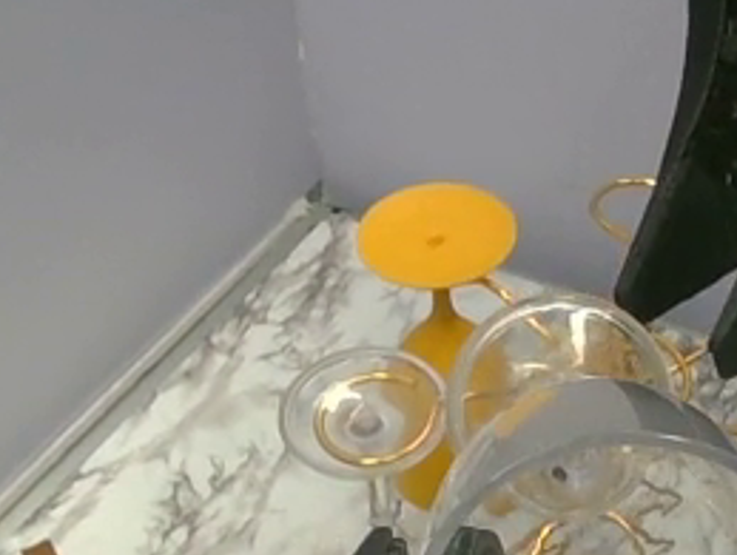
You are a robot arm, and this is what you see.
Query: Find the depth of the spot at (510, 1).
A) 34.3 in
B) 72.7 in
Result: A
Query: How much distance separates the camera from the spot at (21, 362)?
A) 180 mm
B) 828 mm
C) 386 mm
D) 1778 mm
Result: B
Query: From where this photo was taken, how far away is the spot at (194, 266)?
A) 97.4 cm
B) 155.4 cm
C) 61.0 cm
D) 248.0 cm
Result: A
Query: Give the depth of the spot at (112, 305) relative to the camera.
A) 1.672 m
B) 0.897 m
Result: B
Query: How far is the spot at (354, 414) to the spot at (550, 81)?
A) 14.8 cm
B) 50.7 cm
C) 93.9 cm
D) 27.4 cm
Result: B
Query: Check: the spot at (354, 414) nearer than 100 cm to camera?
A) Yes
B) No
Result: A
